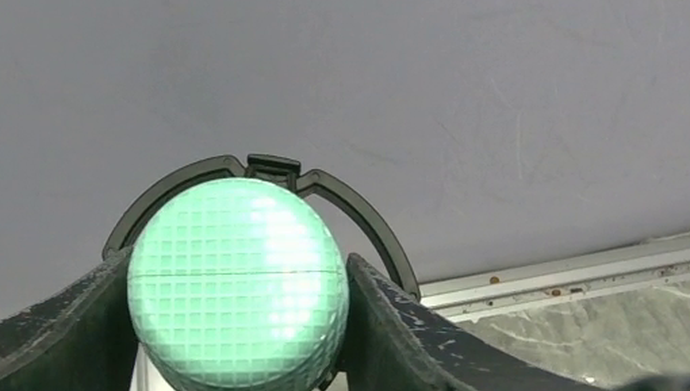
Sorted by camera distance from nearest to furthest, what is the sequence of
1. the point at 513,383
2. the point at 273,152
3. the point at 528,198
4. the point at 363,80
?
1. the point at 513,383
2. the point at 363,80
3. the point at 273,152
4. the point at 528,198

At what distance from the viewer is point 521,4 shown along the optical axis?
0.793 ft

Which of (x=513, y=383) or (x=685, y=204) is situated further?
(x=685, y=204)

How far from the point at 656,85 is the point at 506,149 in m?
0.076

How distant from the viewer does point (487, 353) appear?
0.089 metres

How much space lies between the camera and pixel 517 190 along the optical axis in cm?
38.1

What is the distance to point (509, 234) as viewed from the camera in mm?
444

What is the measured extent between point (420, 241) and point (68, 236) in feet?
0.770

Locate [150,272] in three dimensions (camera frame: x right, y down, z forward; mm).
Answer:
(-38, 15, 111)

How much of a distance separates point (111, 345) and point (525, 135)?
26.7 cm

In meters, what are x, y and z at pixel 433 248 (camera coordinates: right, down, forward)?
(0.062, 0.038, 0.437)

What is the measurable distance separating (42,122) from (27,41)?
47 mm

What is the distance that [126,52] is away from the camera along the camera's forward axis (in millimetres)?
214

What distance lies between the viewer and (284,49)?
0.233 m

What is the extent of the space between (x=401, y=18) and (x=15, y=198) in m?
0.206

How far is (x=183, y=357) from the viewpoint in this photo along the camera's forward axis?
106 mm

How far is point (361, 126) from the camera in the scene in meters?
0.288

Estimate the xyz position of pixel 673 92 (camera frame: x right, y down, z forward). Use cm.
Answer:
(16.6, -5.3, 32.2)

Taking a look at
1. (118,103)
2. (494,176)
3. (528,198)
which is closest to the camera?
(118,103)

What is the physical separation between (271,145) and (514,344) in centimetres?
25.6

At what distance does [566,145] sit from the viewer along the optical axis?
0.346 metres

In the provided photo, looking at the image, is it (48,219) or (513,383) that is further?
(48,219)

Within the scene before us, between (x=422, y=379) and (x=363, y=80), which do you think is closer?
(x=422, y=379)
